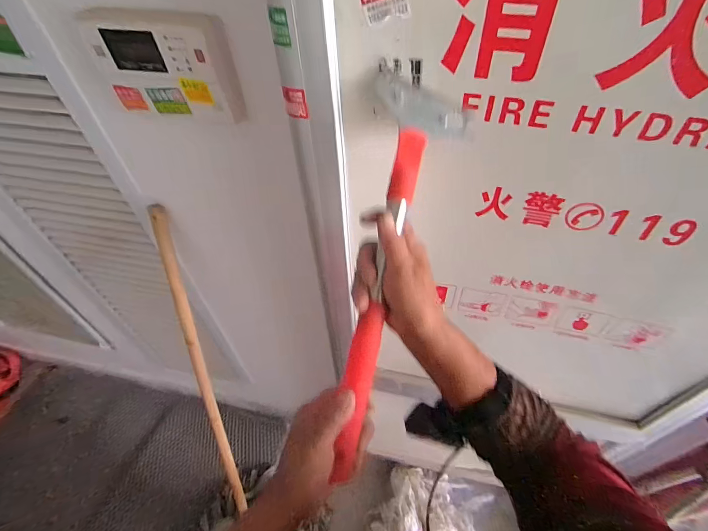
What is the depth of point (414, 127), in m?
0.315
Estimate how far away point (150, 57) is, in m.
0.435
